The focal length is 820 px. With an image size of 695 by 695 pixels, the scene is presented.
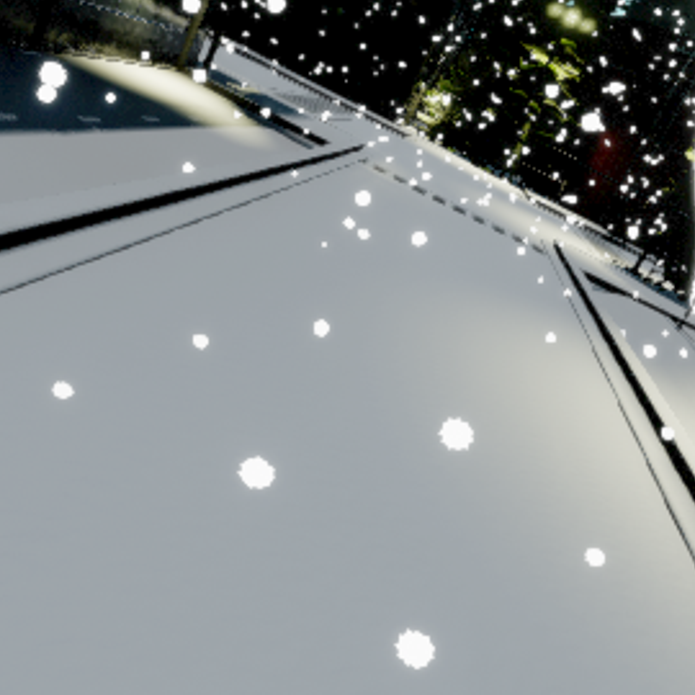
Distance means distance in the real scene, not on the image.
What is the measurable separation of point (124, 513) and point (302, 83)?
41.9m

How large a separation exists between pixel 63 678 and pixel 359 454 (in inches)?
137

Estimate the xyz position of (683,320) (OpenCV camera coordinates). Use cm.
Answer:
(942, -74, 2214)

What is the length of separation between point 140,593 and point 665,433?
7260mm

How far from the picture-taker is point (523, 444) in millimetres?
8769

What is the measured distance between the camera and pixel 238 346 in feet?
25.6

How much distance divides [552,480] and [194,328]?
380 cm

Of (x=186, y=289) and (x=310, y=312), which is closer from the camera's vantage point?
(x=186, y=289)

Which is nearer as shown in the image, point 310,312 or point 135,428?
point 135,428

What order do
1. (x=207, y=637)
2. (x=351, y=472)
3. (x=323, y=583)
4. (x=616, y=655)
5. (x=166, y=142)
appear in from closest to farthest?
(x=207, y=637) < (x=323, y=583) < (x=616, y=655) < (x=351, y=472) < (x=166, y=142)

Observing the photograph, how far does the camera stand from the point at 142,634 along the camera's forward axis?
13.3 feet

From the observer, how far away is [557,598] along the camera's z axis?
6063mm

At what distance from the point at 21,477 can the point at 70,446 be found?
1.56 ft

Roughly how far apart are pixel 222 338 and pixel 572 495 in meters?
3.73

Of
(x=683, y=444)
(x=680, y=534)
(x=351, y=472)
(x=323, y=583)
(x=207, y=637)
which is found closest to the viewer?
(x=207, y=637)

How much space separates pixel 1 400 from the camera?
5.36 meters

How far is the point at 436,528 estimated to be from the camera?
6.24 m

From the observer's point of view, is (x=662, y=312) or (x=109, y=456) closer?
(x=109, y=456)

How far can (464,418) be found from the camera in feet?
28.5

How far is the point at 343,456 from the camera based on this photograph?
6656mm

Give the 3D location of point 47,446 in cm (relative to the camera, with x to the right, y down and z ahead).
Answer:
(-175, 58, 511)

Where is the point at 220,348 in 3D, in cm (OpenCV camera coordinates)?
(-111, 1, 757)

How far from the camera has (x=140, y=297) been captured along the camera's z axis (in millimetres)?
7854
